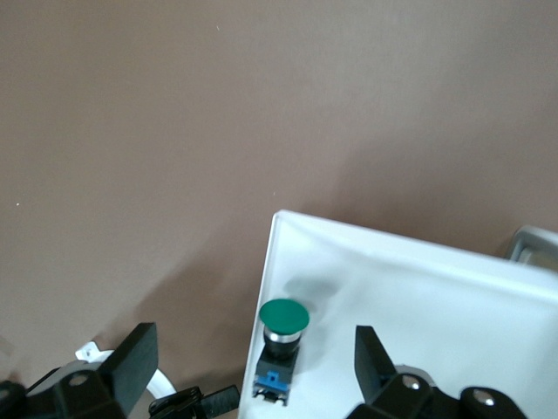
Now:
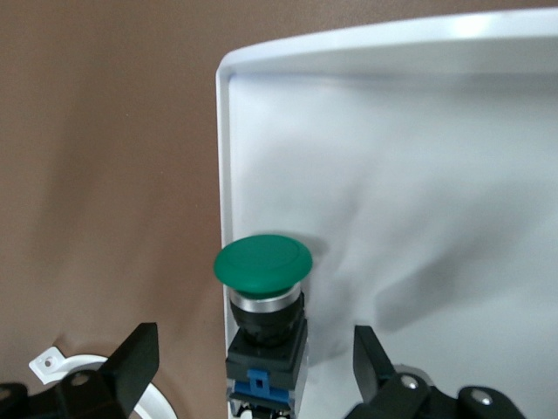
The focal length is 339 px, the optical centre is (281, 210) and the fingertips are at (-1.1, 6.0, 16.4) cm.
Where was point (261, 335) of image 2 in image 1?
[278, 353]
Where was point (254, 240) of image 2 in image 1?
[279, 302]
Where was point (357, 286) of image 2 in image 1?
[331, 333]
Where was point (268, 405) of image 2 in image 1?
[274, 391]
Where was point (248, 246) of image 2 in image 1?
[277, 305]
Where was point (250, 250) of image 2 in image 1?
[279, 308]
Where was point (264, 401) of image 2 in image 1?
[272, 389]
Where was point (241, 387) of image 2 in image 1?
[261, 380]
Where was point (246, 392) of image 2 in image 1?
[263, 383]
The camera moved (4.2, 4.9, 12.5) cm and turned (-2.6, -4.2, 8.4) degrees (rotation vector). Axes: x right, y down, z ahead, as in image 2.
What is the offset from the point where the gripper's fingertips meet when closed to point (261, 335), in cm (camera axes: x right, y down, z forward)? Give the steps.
In image 1: (278, 353)
Lens distortion: small
Corrected for the turn = (278, 353) rotated by (2.6, 4.2, -8.4) degrees = (322, 333)
Parallax in x = 322 - 261 = 61 px
Pixels from centre = 322 - 281 = 41 px
Depth = (focal length · move right - pixels from centre · move ahead) / parallax = (339 · 4.2 - 41 · 12.5) / 61 = (1423.8 - 512.5) / 61 = 911.3 / 61 = 14.9 cm
Right of the camera = (x - centre x) · depth / focal length = (261 - 281) · 14.9 / 339 = -0.9 cm
Down from the camera = (y - centre y) · depth / focal length = (335 - 210) · 14.9 / 339 = 5.5 cm
From the fingertips = (right, down, depth) - fingertips = (-0.9, 5.5, 14.9) - (-1.1, 6.0, 16.4) = (0.2, -0.5, -1.5) cm
Would closing now pinch that exact spot? yes
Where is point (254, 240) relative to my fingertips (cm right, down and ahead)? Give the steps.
In image 1: (279, 302)
Lens distortion: small
Corrected for the turn = (279, 302) rotated by (2.6, 4.2, -8.4) degrees = (316, 284)
Parallax in x = 316 - 254 = 62 px
Pixels from centre = 316 - 281 = 35 px
Depth = (focal length · move right - pixels from centre · move ahead) / parallax = (339 · 4.2 - 35 · 12.5) / 62 = (1423.8 - 437.5) / 62 = 986.3 / 62 = 15.9 cm
Right of the camera = (x - centre x) · depth / focal length = (254 - 281) · 15.9 / 339 = -1.3 cm
Down from the camera = (y - centre y) · depth / focal length = (240 - 210) · 15.9 / 339 = 1.4 cm
From the fingertips = (right, down, depth) - fingertips = (-1.3, 1.4, 15.9) - (-1.1, 6.0, 16.4) = (-0.2, -4.6, -0.5) cm
Would closing now pinch that exact spot? no
